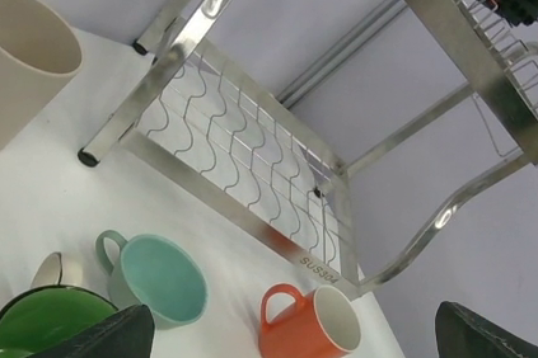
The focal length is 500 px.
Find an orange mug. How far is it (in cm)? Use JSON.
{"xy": [317, 330], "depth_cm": 52.7}
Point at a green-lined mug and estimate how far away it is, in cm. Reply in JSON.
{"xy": [153, 273], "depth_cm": 49.5}
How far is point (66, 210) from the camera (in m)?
0.487
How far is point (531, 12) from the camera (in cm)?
47.4
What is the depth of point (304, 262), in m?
0.640
